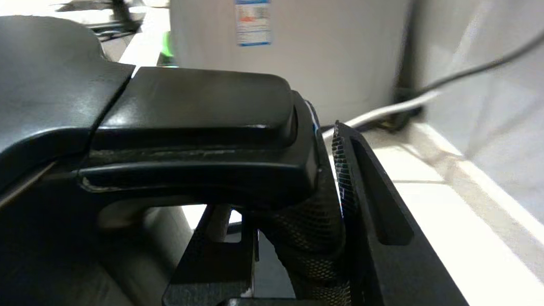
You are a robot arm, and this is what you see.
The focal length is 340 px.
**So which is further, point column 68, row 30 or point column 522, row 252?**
point column 522, row 252

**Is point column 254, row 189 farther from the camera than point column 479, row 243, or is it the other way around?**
point column 479, row 243

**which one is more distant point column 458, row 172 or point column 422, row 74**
point column 422, row 74

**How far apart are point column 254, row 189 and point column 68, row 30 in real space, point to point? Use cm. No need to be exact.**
7

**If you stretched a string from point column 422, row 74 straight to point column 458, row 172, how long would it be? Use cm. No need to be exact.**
18

